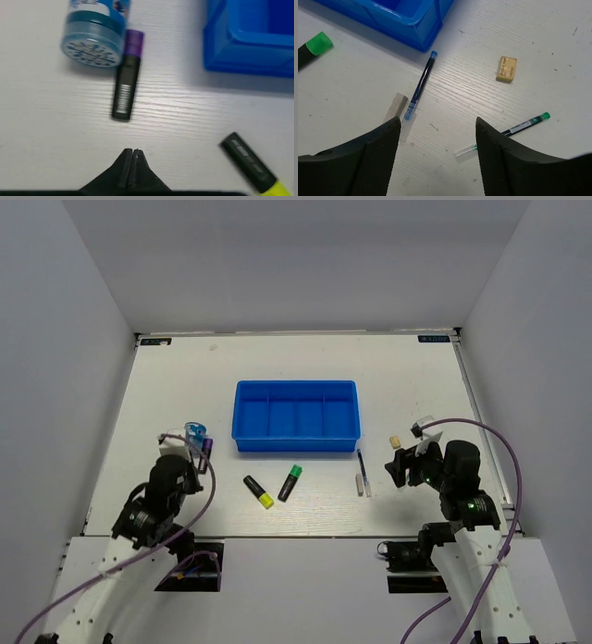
- Left of the end effector or right of it, where's the bottle seen at (95,25)?
- left
- Ignoring left-right and up-down, how far ahead of the fingers along the gripper's axis is the bottle seen at (95,25)?
- 122 mm
